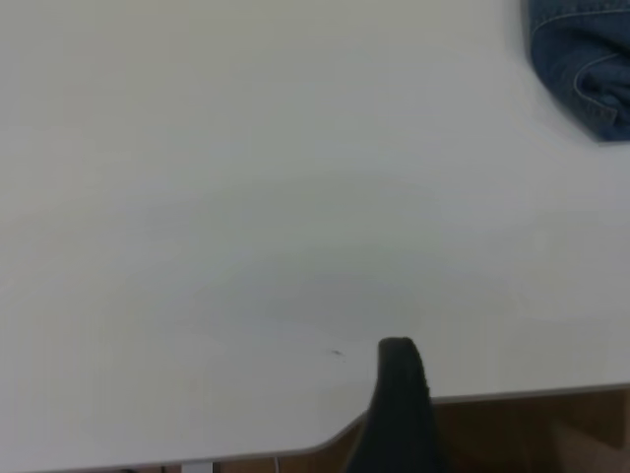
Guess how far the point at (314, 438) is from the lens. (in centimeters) That's 36.6 centimeters.
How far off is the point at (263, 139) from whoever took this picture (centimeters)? 46.5 centimeters from the camera.
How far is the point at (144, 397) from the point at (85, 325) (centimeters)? Roughly 6.9 centimeters.
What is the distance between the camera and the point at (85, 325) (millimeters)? It's roughly 412 millimeters from the lens.
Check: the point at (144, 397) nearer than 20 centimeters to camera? No.
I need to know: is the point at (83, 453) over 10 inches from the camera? Yes.
